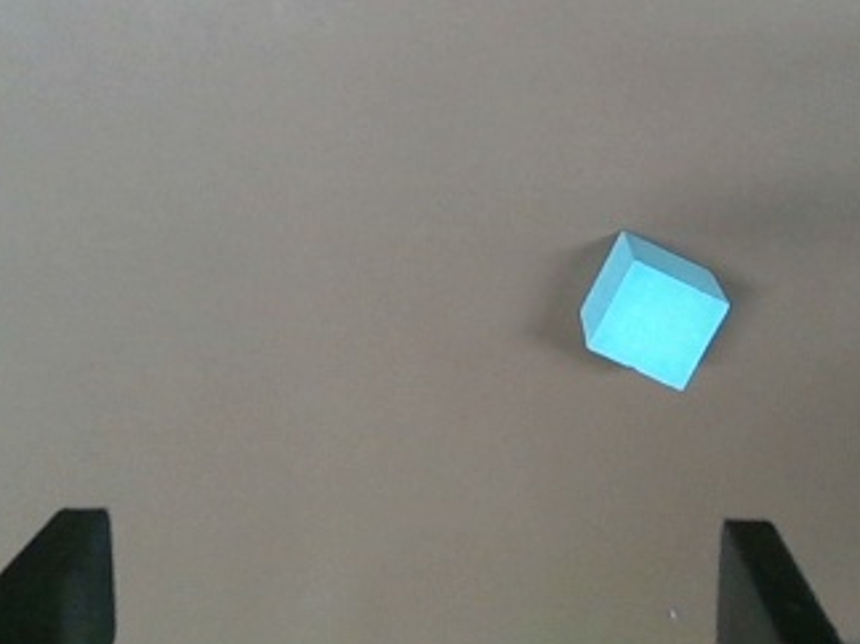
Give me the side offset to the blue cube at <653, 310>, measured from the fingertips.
Right: 10.7 cm
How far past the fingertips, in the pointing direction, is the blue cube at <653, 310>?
41.9 cm
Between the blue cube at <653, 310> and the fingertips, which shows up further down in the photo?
The fingertips
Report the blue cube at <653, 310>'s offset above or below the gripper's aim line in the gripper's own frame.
Down: 4.7 cm
